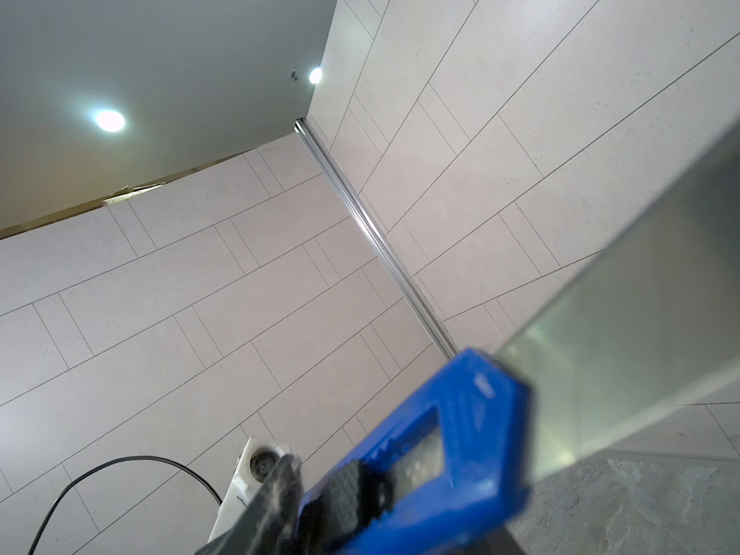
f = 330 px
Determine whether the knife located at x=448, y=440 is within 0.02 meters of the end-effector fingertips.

no

